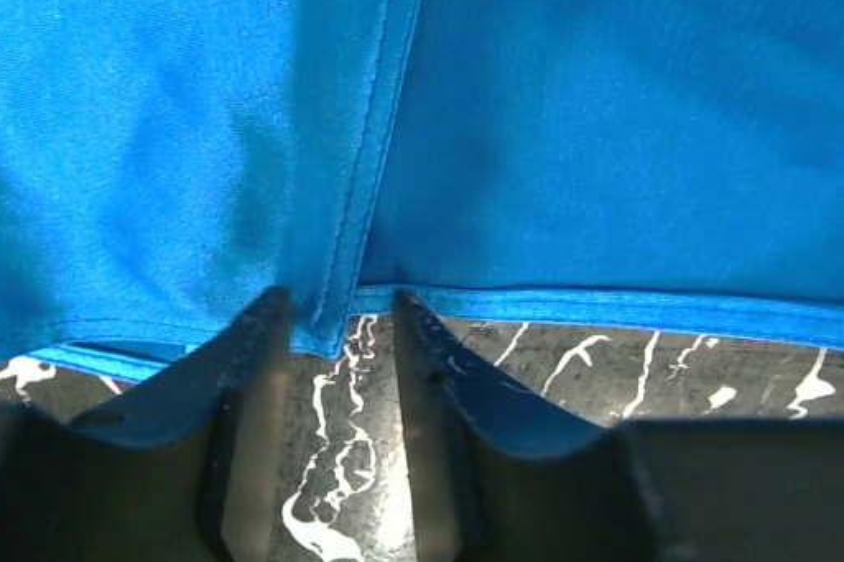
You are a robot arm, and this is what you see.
The horizontal offset in the image from the tool tip to the napkin near (x=120, y=69) is 4.2 cm to the left.
The axial distance from the jaws to the napkin near (x=120, y=69) is 1.8 cm.
